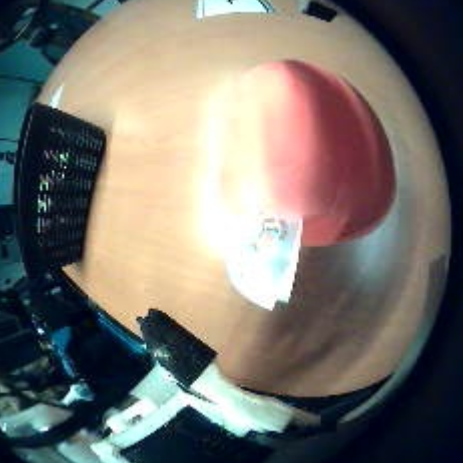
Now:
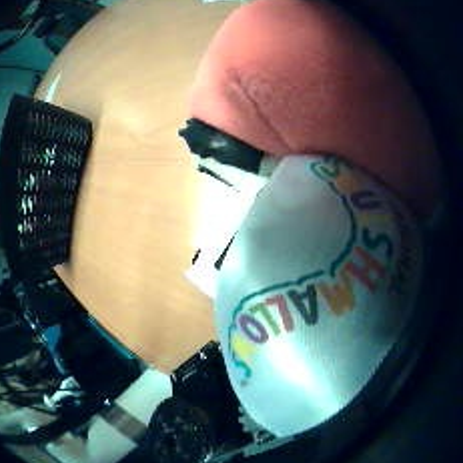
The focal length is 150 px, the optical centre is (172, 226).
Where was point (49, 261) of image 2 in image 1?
[63, 260]
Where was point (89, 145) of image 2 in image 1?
[103, 150]
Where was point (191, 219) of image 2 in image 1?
[203, 214]
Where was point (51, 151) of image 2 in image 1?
[67, 155]
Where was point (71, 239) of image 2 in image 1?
[85, 239]
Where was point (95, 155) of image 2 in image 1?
[109, 159]
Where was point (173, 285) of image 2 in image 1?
[188, 275]
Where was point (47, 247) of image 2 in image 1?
[62, 247]
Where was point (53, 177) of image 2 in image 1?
[69, 179]
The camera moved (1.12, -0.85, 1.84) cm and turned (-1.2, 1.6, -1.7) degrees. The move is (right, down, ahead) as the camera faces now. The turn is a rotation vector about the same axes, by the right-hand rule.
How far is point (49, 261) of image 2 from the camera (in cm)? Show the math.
Same point in image 1: (63, 260)
Lens distortion: too large to triangulate
Depth ≈ 25.2 cm
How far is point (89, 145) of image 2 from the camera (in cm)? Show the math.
Same point in image 1: (103, 150)
Lens distortion: too large to triangulate
Depth ≈ 20.8 cm
